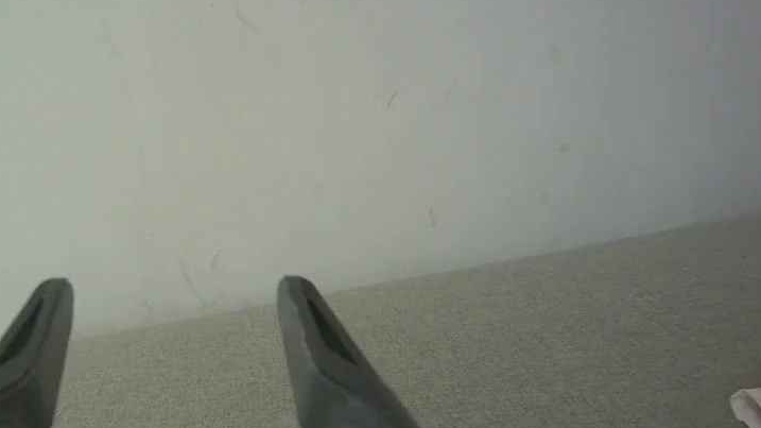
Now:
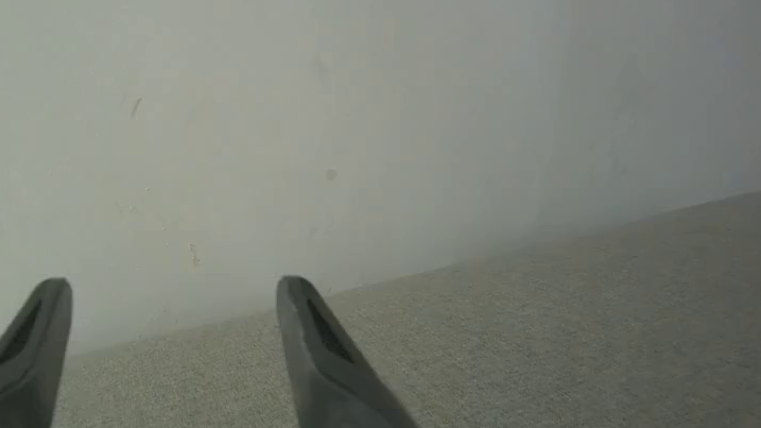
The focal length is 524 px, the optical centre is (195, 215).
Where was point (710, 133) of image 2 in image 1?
out of view
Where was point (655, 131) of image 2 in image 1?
out of view
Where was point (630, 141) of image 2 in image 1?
out of view
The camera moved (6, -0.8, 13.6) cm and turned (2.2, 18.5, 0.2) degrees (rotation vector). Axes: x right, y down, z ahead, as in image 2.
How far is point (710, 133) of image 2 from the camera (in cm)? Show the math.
Same point in image 1: out of view, so can't triangulate
Estimated depth ≈ 51.6 cm
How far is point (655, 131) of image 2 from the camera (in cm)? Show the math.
Same point in image 1: out of view, so can't triangulate
Estimated depth ≈ 49.7 cm
